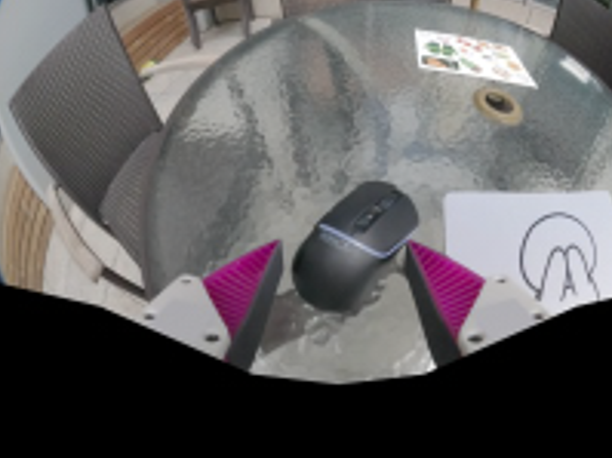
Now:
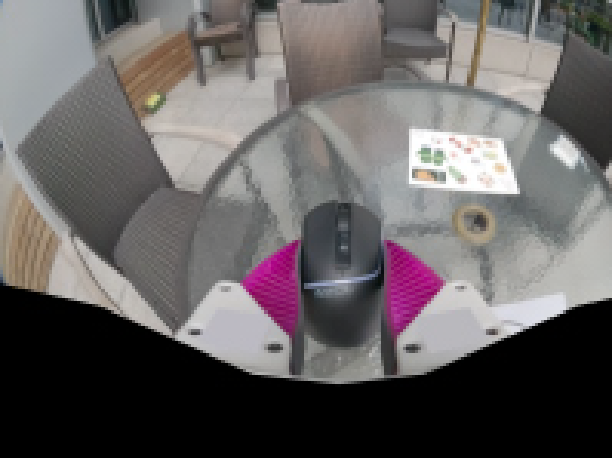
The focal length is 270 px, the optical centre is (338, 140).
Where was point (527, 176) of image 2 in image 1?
[542, 80]
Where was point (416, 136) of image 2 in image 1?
[423, 36]
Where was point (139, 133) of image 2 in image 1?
[132, 78]
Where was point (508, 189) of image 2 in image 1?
[526, 82]
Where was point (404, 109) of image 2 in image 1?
[407, 17]
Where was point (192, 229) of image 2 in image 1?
[173, 123]
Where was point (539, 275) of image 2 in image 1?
[579, 166]
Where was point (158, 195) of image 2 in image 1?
[148, 141]
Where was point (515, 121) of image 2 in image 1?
[521, 37]
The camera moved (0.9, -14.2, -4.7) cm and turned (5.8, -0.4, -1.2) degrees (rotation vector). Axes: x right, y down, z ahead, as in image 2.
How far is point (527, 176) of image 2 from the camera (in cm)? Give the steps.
Match in image 1: (542, 80)
Lens distortion: too large to triangulate
Estimated depth ≈ 43.8 cm
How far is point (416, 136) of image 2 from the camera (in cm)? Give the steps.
Match in image 1: (423, 36)
Lens distortion: too large to triangulate
Estimated depth ≈ 54.0 cm
